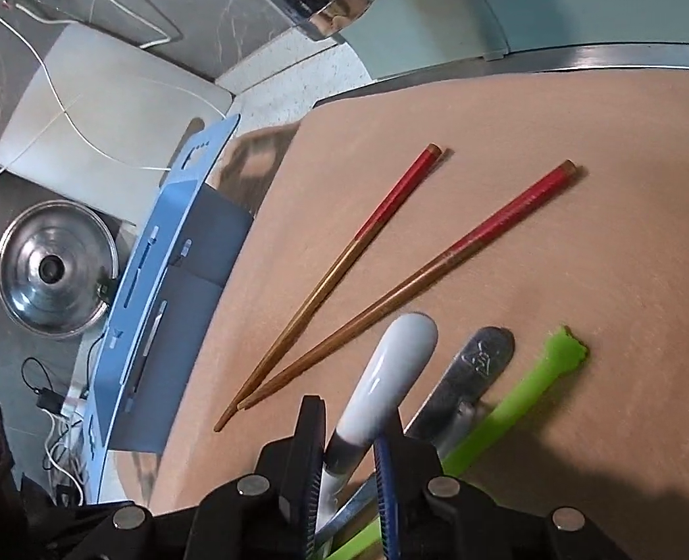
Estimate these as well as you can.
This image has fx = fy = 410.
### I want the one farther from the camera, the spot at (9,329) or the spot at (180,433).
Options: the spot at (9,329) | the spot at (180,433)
the spot at (9,329)

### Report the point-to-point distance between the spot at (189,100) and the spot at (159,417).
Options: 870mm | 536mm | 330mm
536mm

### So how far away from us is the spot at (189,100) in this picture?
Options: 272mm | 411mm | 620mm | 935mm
620mm

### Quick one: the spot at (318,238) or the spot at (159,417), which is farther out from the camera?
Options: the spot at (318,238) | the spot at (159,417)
the spot at (159,417)

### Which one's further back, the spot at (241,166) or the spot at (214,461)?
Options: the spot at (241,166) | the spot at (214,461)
the spot at (241,166)

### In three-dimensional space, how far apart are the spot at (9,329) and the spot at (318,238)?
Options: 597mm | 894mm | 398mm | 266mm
894mm

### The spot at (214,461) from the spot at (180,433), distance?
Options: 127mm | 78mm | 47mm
78mm

